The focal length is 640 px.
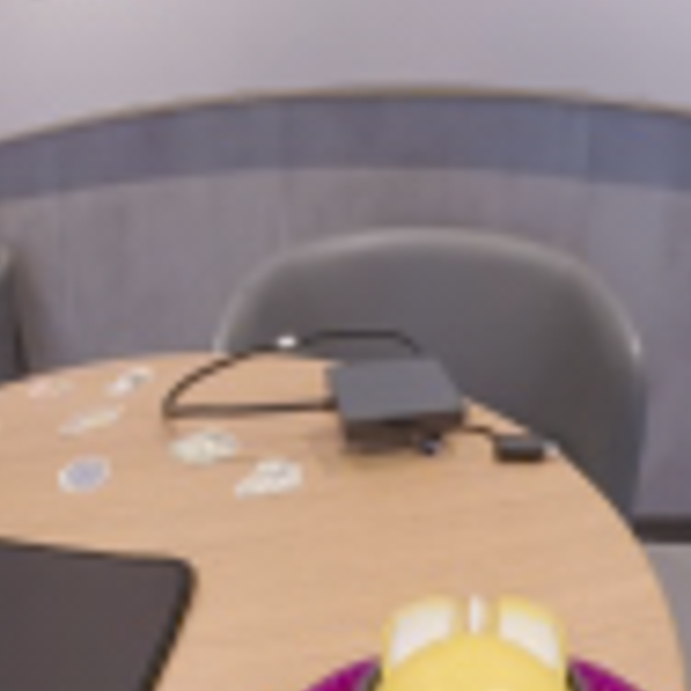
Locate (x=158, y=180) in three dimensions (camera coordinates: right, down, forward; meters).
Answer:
(-0.438, -0.383, 1.400)

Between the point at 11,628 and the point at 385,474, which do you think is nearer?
the point at 11,628

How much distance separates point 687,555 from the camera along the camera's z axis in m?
1.43

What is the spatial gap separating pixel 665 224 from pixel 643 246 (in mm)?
68

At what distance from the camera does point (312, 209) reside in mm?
1357

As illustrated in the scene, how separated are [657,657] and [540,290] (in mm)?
899

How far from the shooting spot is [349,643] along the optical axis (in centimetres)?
22.2

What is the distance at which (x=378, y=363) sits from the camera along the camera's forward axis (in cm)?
39.2

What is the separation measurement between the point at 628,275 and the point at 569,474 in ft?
3.50

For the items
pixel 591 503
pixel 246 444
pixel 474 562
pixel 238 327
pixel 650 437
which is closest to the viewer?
pixel 474 562

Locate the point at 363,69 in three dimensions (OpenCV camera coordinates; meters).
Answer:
(0.015, -0.553, 1.207)

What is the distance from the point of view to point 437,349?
1.12m

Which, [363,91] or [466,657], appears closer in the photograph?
[466,657]

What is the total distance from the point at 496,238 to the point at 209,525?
90.7 cm

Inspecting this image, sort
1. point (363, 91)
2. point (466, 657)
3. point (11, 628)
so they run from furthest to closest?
point (363, 91) > point (11, 628) > point (466, 657)

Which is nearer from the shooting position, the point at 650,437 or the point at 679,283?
the point at 679,283

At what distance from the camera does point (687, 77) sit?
1060mm

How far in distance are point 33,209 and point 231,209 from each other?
574 millimetres

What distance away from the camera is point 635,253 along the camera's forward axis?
1.24 metres

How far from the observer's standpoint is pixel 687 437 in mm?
1367

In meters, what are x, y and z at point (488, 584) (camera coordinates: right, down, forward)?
(0.058, 0.099, 0.250)

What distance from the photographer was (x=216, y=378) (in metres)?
0.48

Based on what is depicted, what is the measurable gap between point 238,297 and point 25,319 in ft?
3.26
